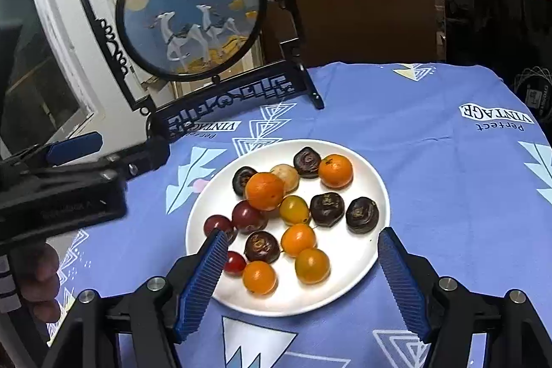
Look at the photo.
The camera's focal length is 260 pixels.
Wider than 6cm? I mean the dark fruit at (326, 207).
Nope.
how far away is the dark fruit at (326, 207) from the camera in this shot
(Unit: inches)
12.0in.
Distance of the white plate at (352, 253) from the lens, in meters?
0.274m.
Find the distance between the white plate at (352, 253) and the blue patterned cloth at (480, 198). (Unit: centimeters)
18.2cm.
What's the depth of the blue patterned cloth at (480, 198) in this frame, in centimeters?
28.1cm.
